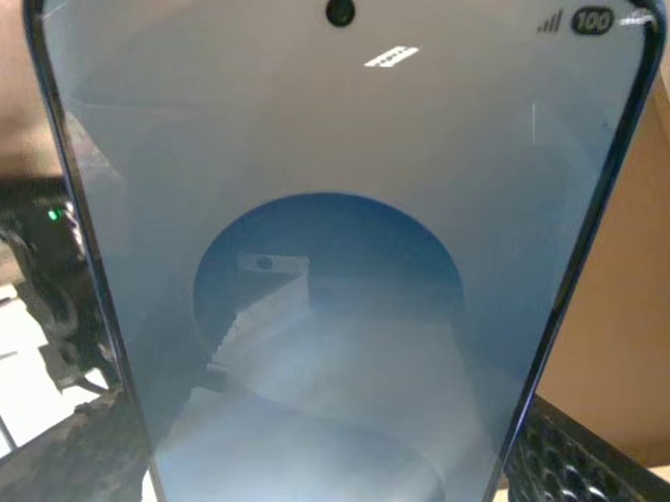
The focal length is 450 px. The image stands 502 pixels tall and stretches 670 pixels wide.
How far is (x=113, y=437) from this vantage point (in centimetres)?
7.7

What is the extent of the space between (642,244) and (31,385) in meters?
0.956

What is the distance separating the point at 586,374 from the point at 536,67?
3.203ft

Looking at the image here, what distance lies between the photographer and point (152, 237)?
0.219 feet

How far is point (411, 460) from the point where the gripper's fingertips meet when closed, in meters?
0.019

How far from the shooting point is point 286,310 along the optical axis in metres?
0.072

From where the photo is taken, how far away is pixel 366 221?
64 mm

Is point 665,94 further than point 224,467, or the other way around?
point 665,94

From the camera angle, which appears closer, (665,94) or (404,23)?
(404,23)

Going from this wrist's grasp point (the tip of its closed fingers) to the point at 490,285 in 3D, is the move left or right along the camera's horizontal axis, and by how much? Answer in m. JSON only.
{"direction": "right", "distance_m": 0.025}

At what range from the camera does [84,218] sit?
0.066 m

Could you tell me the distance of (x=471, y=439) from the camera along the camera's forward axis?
0.278 ft

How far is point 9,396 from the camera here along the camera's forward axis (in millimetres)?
506

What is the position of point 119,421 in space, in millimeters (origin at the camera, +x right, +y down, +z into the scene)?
(-38, 30, 80)

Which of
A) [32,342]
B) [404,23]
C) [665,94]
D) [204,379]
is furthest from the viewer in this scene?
[665,94]

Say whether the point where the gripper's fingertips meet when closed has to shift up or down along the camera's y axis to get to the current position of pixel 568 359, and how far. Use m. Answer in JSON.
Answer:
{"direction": "down", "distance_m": 0.176}

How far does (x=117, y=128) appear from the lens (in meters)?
0.060

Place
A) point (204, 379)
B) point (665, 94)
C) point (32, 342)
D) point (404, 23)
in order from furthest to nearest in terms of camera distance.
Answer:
point (665, 94) → point (32, 342) → point (204, 379) → point (404, 23)

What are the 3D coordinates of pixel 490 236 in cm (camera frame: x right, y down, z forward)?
(2.2, -0.2, 6.5)

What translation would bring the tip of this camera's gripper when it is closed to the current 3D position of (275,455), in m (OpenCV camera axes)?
(-0.011, 0.007, -0.006)

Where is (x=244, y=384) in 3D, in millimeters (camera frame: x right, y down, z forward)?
(-16, 24, 80)

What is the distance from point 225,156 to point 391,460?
0.066 metres

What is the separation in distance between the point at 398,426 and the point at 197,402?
3.7cm

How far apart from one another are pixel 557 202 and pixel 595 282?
0.904m

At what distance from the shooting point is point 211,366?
78mm
